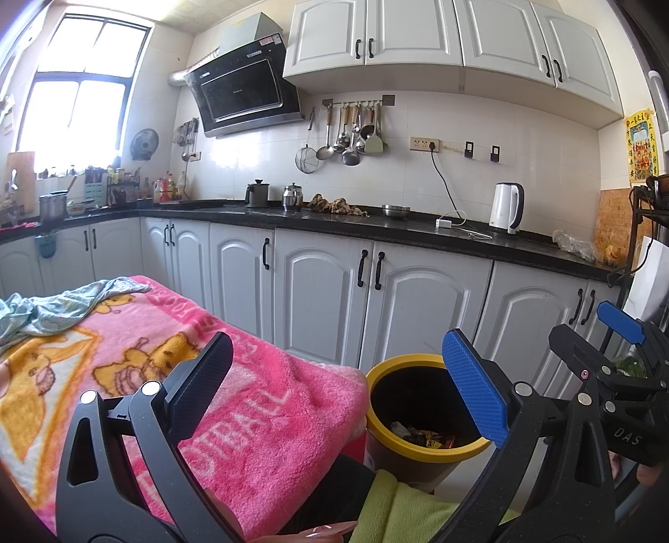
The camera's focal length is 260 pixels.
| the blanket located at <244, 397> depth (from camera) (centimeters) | 30.5 |
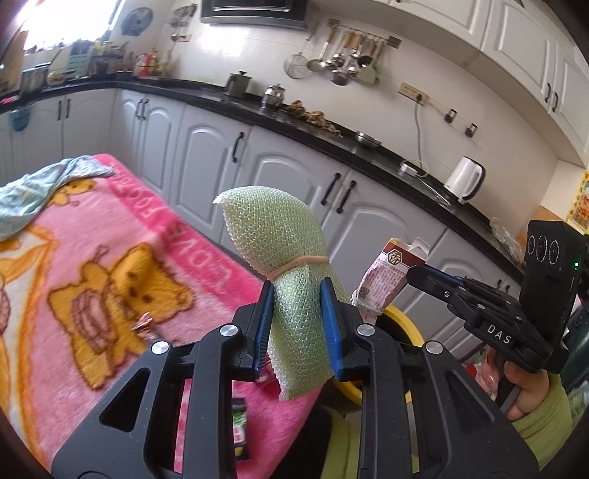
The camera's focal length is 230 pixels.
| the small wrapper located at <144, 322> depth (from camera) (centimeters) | 21.6 |
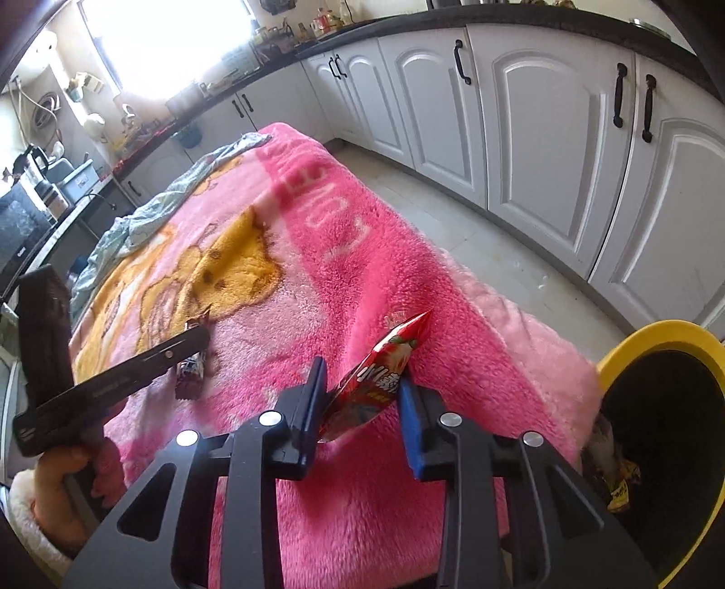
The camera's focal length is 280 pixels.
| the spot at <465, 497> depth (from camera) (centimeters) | 4.8 |
